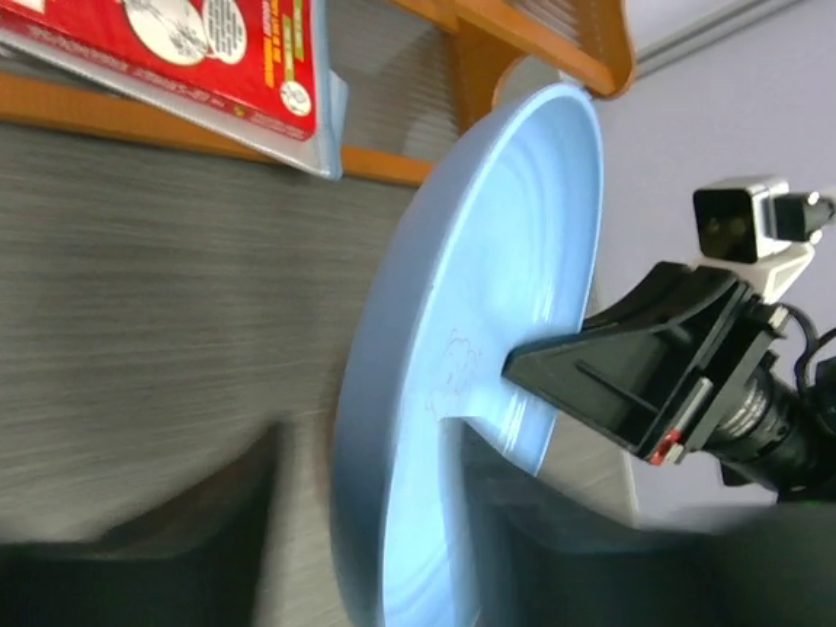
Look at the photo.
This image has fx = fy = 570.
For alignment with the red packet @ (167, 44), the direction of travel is left.
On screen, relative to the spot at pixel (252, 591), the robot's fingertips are higher.
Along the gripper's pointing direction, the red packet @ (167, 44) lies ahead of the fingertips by 0.252m.
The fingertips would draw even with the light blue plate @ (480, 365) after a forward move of 0.072m.
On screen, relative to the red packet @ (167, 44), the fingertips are lower.
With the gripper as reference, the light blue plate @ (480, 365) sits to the right.
